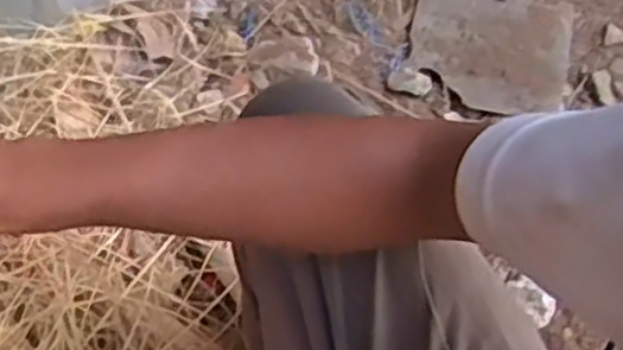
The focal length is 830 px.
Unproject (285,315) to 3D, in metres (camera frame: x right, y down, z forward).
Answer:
(-0.018, 0.091, 0.545)

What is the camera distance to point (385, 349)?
1.761 feet

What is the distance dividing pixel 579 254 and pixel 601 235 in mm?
16

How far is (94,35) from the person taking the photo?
3.420 ft

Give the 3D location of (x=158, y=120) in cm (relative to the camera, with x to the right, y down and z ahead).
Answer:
(-18.6, -6.6, 98.8)

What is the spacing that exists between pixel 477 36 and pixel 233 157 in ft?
2.619

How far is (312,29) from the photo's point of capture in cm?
115.0

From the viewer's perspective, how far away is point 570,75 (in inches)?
45.63

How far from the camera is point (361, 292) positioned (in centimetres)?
52.7

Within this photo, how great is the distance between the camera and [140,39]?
1.070 meters

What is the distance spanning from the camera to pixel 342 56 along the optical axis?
1.115m

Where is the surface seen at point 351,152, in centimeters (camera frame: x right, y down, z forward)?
(2.1, -1.2, 45.2)

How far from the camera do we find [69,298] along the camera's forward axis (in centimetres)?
82.0

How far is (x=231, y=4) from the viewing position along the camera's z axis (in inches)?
45.50

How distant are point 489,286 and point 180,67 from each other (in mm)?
645
